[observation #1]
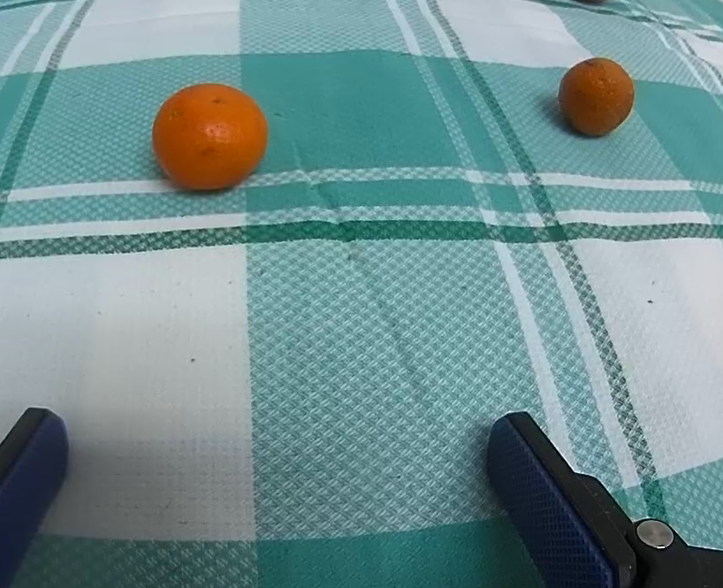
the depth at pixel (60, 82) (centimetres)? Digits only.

17.9

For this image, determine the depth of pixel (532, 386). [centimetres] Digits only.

12.9

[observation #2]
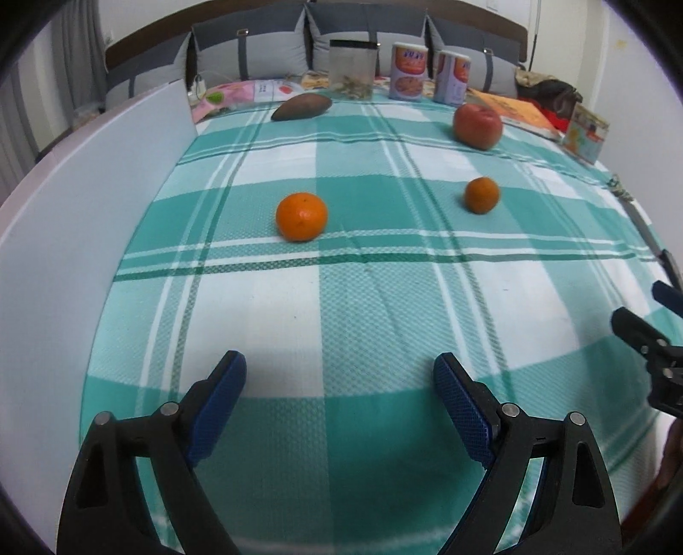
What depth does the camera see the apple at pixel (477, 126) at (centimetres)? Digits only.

24.5

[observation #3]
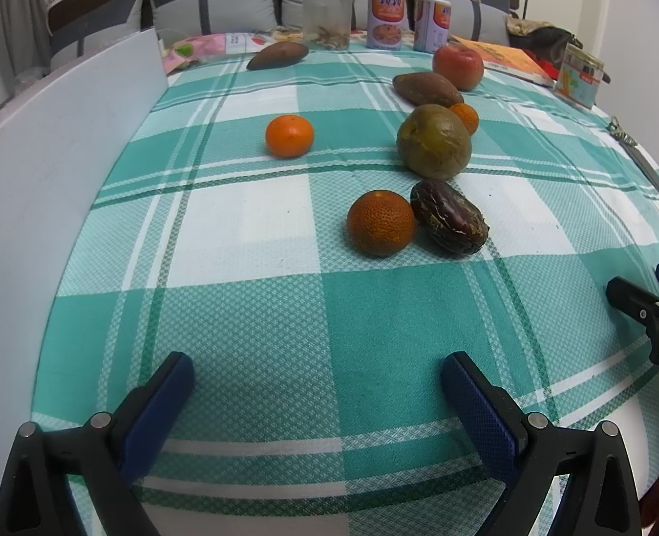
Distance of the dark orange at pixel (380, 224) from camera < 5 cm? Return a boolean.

false

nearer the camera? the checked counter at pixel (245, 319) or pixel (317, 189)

checked counter at pixel (245, 319)

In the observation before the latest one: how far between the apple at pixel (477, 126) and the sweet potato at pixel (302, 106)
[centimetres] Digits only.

22.9

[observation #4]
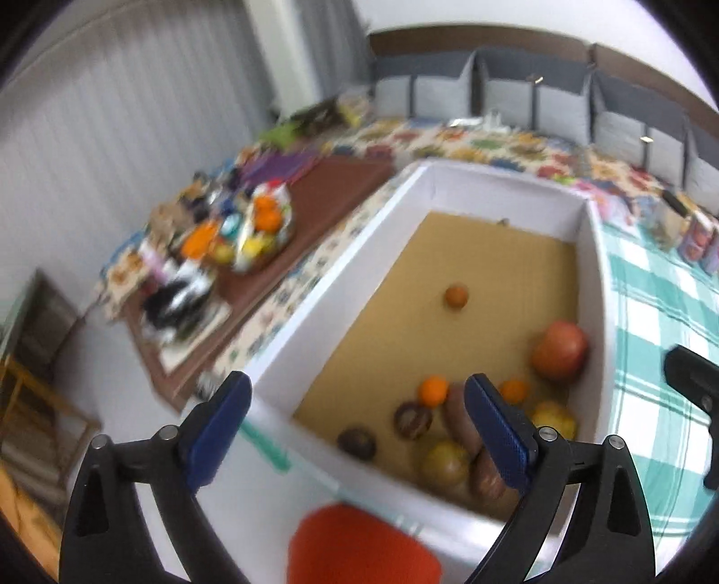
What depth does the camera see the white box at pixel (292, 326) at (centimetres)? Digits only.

27.3

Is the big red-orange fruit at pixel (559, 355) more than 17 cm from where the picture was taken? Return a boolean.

true

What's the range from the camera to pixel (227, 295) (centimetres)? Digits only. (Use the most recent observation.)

60.6

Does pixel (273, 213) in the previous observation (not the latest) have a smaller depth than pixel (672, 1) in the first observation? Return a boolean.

true

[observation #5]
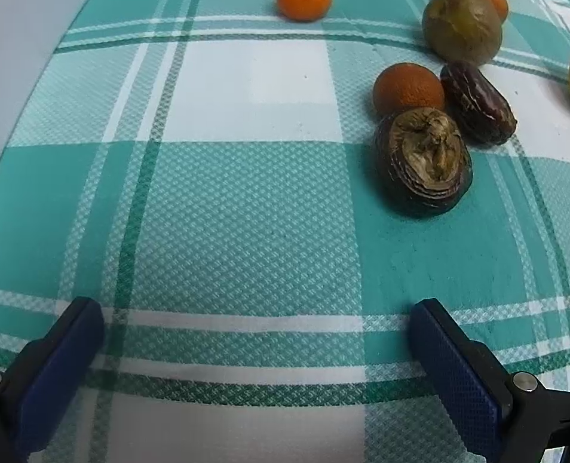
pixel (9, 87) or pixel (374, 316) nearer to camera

pixel (374, 316)

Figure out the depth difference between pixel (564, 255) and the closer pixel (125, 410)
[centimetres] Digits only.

3.3

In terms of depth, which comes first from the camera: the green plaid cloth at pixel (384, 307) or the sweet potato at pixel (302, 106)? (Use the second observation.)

green plaid cloth

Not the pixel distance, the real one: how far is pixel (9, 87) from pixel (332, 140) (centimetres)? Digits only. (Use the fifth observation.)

16.0

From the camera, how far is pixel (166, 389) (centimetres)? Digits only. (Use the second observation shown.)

10.8

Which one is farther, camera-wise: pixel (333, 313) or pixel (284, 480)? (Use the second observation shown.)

pixel (333, 313)

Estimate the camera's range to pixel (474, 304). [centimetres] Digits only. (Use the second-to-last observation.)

35.3

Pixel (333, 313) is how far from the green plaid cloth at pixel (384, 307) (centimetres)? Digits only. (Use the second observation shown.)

2.7

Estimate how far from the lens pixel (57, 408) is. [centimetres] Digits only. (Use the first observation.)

10.9

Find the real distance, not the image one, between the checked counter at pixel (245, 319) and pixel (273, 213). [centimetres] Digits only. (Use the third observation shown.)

6.4

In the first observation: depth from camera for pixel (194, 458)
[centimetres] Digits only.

10.8

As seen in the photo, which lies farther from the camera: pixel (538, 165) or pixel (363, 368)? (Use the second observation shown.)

pixel (538, 165)

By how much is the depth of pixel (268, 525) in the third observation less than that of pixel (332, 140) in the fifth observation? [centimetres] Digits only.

7.6

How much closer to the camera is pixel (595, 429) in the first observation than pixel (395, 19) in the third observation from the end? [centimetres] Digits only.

25.0

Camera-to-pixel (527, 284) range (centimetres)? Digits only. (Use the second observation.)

14.7

